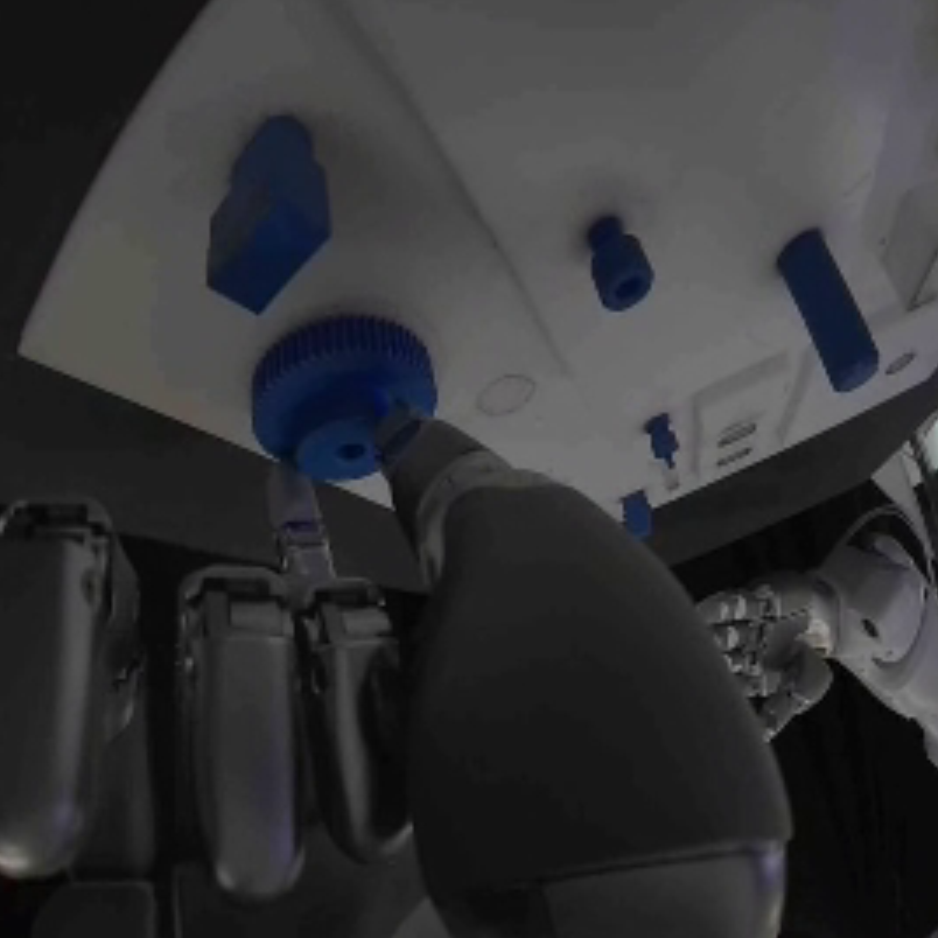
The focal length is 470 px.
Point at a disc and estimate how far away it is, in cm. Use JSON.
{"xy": [330, 383], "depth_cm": 12.7}
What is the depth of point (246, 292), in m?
0.08
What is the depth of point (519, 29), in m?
0.06
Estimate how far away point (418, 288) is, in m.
0.12
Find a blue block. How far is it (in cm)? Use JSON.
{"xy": [267, 215], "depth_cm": 6.5}
